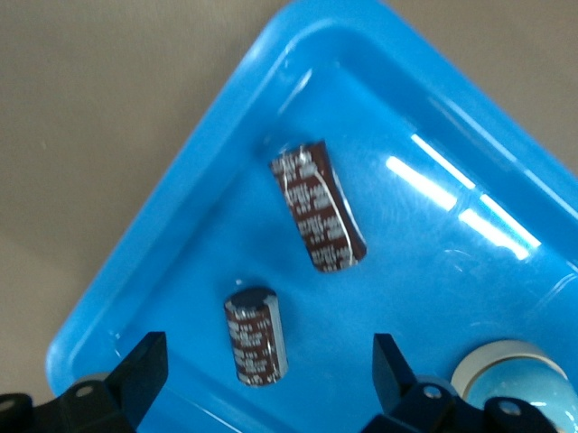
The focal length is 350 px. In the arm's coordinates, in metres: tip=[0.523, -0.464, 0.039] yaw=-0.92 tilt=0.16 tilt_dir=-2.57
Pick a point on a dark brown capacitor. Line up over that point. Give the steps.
Dark brown capacitor: pixel (251, 310)
Where the gripper would land: (272, 330)
Error right in the picture ≈ -0.010 m
Error up in the picture ≈ 0.012 m
Picture right, in the arm's axes = (cos(yaw), sin(yaw)) = (cos(-0.92), sin(-0.92)) = (0.606, -0.796)
Picture up, in the arm's axes = (-sin(yaw), cos(yaw)) = (0.796, 0.606)
Move = error right · picture right + error up · picture up = -0.010 · (0.606, -0.796) + 0.012 · (0.796, 0.606) = (0.003, 0.015) m
Target = tip + move = (0.523, -0.464) + (0.003, 0.015) = (0.526, -0.449) m
Distance to move = √(0.003² + 0.015²) = 0.015 m
Lined up to begin with (within 0.02 m)? 0.015 < 0.02, so yes
